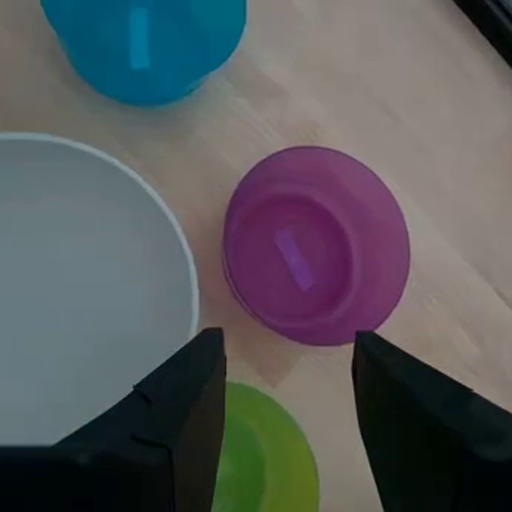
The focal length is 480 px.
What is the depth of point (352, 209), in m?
0.32
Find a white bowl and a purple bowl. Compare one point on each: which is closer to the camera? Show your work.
White bowl: at (5, 302), depth ≈ 27.1 cm
Purple bowl: at (317, 256), depth ≈ 32.6 cm
Compare the depths: 27.1 < 32.6
Answer: white bowl
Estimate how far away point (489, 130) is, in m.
0.39
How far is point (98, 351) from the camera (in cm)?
28.0
